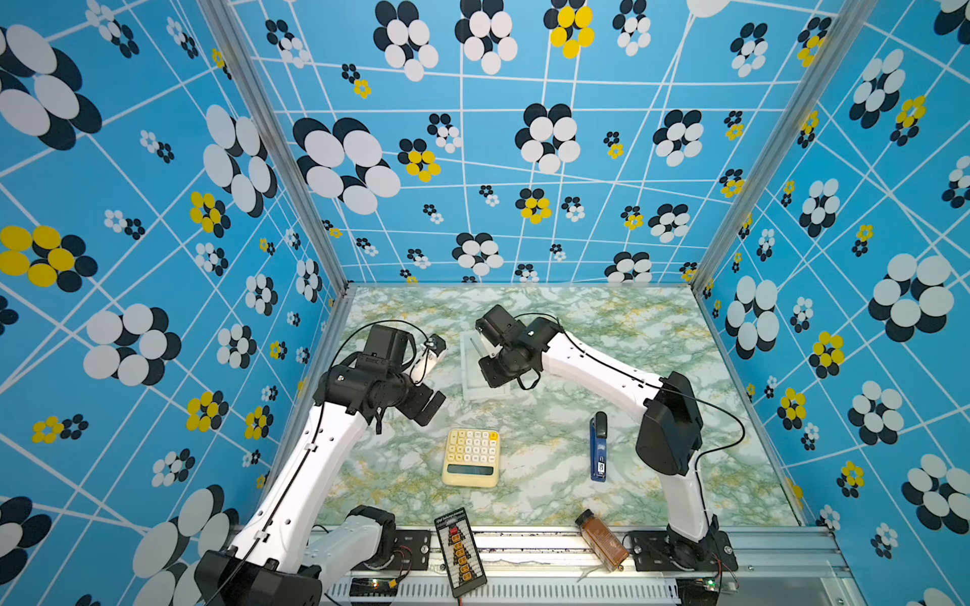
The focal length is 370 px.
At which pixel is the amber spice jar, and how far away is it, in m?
(611, 552), 0.711 m
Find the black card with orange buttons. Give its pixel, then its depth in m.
(455, 536), 0.749 m
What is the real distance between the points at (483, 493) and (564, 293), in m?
0.657
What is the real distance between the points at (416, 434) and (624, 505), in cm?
50.2
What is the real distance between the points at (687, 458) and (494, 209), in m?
0.785
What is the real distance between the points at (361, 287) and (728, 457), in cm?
113.8
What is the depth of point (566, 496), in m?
0.821
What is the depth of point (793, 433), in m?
0.861
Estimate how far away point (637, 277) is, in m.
1.242
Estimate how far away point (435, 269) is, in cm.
123.3
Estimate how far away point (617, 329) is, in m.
1.111
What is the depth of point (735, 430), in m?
0.911
